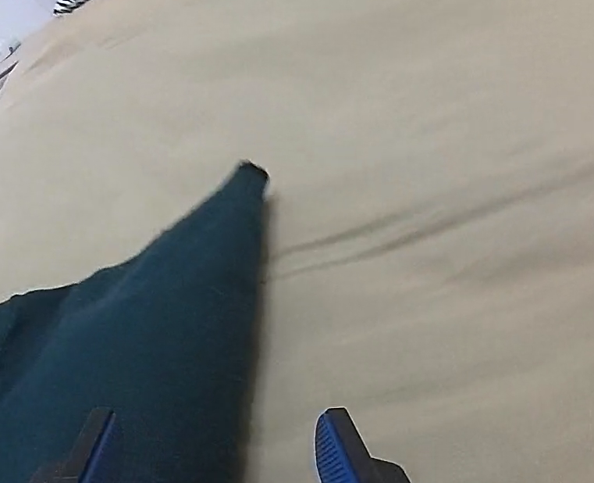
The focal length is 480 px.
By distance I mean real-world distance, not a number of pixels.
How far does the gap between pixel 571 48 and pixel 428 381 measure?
1.019ft

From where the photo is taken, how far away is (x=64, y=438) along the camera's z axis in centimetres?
20.4

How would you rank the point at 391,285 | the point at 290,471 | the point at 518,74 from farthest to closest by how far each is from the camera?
the point at 518,74, the point at 391,285, the point at 290,471

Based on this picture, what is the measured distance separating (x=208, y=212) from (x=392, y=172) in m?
0.117

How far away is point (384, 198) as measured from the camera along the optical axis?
0.945 feet

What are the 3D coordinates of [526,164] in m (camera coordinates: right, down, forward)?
(0.137, -0.049, 0.267)

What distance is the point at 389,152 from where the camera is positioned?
0.317m

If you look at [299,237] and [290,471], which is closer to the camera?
[290,471]

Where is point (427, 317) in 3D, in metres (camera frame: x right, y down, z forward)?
(0.062, 0.034, 0.223)

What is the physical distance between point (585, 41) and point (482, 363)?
1.018 ft

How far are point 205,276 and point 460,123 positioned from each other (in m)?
0.198

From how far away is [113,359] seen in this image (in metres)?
0.226

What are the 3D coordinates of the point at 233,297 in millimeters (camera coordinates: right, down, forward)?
(-33, 29, 253)

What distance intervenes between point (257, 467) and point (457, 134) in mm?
237

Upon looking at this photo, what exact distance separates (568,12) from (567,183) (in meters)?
0.248

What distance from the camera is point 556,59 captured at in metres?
0.330

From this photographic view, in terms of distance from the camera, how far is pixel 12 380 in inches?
10.34

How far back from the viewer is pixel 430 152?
0.304 m

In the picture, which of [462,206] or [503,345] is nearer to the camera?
[503,345]

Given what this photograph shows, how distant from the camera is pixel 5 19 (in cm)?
178.4

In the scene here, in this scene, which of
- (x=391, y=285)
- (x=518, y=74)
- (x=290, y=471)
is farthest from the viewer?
(x=518, y=74)

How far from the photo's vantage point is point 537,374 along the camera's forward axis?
7.18 inches

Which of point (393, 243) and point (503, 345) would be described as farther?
point (393, 243)
